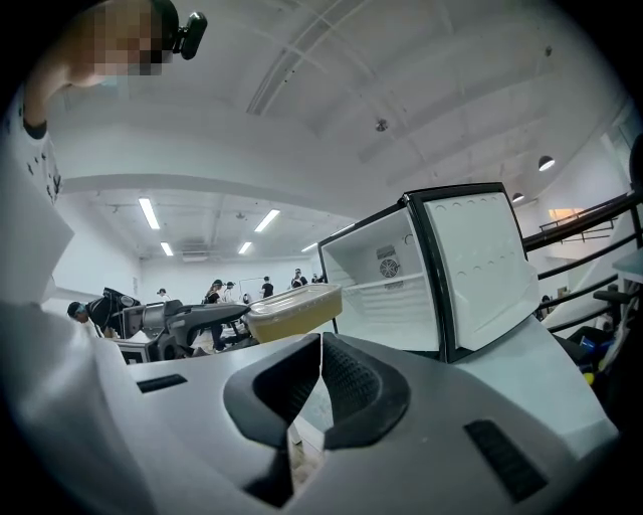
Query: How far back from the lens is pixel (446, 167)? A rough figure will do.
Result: approximately 117 inches
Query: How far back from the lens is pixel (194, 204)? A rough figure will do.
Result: approximately 103 inches
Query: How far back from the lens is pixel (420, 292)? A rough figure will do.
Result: approximately 21 inches
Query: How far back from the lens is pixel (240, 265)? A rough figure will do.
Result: approximately 199 inches
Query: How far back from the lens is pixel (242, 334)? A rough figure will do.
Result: approximately 87 inches
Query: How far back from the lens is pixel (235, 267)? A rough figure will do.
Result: approximately 197 inches
